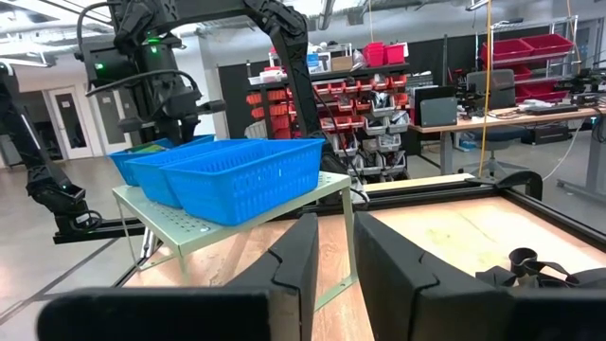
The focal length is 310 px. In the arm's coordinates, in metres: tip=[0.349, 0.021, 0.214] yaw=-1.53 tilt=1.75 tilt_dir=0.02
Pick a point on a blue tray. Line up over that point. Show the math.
Blue tray: at (230, 184)
Going straight down, the gripper lands: below the image
Gap right in the image ≈ -0.077 m
Gap up in the image ≈ 0.151 m
Image right, in the arm's axes = (cos(yaw), sin(yaw)) = (cos(-1.53), sin(-1.53)) = (0.041, -0.999)
Image up, in the arm's axes = (-sin(yaw), cos(yaw)) = (0.999, 0.041)
Move = gap right * image right + gap up * image up = -0.077 * (0.041, -0.999) + 0.151 * (0.999, 0.041) = (0.148, 0.083) m
New position = tip + move = (0.349, 0.021) + (0.148, 0.083) = (0.497, 0.104) m
Length of the move = sqrt(0.148^2 + 0.083^2) = 0.170 m
Lined up before the move (within 0.02 m)? 0.170 >= 0.02, so no
